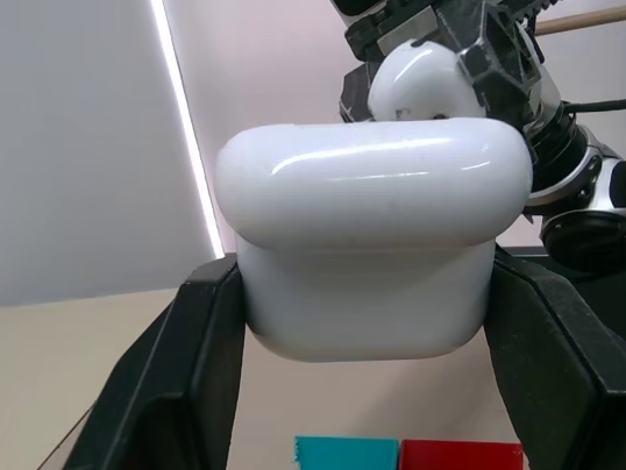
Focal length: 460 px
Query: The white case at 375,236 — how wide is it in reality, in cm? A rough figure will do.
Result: 5 centimeters
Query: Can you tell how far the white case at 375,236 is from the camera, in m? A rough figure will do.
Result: 0.07 meters
